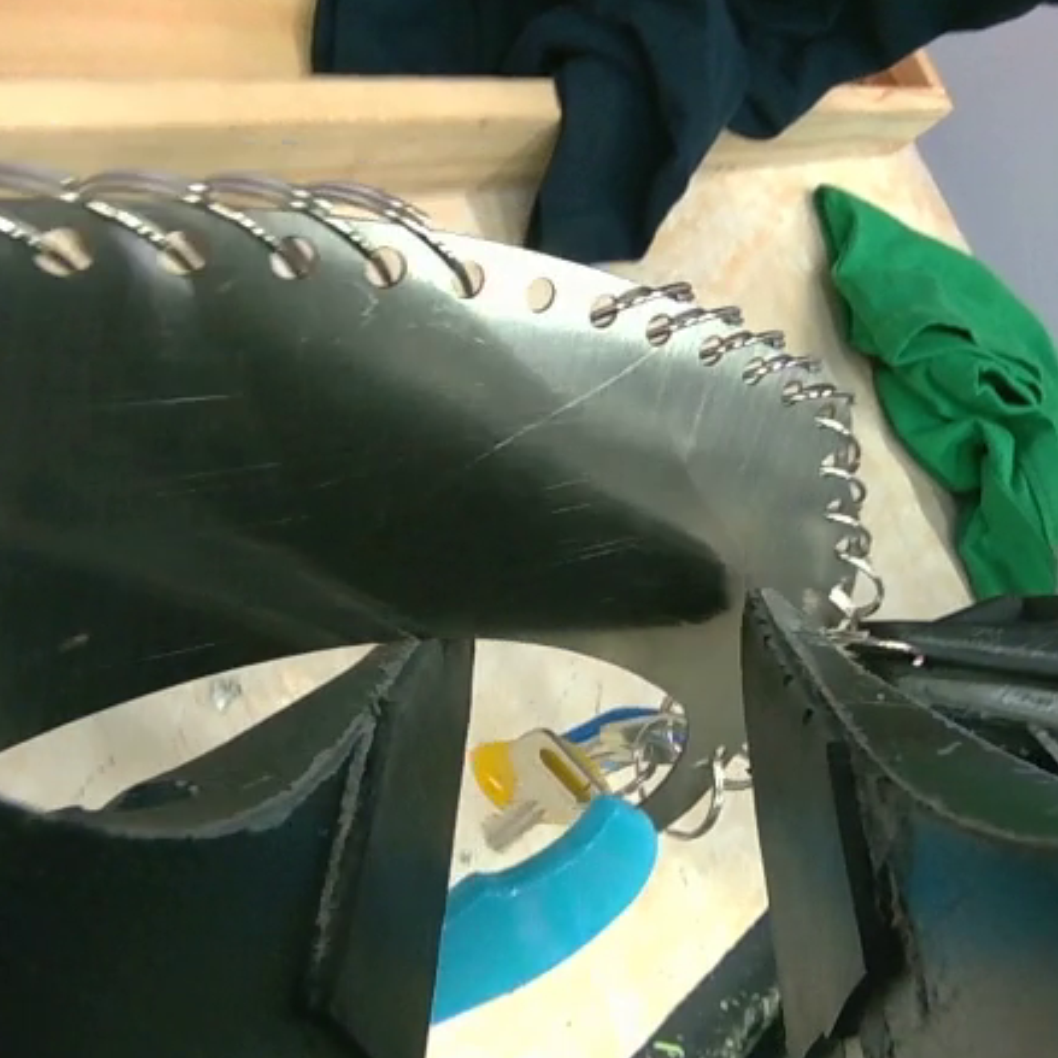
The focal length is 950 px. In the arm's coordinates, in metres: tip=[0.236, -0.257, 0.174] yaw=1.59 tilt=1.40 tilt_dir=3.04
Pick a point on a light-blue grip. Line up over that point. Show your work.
Light-blue grip: at (567, 878)
Going straight down, the gripper lands at: (608, 614)
Gap right in the picture ≈ 0.012 m (as if seen from straight overhead; perspective puts the point's pixel left of the landing spot)
Gap up in the picture ≈ -0.036 m
Picture right, in the arm's axes = (cos(yaw), sin(yaw)) = (cos(1.59), sin(1.59)) = (-0.019, 1.000)
Picture up, in the arm's axes = (-sin(yaw), cos(yaw)) = (-1.000, -0.019)
Move = gap right × picture right + gap up × picture up = 0.012 × (-0.019, 1.000) + (-0.036) × (-1.000, -0.019) = (0.036, 0.013) m
New position = tip + move = (0.236, -0.257) + (0.036, 0.013) = (0.272, -0.244) m
Length of the move = √(0.036² + 0.013²) = 0.038 m
Lined up before moving (within 0.02 m)? 0.038 ≥ 0.02, so no
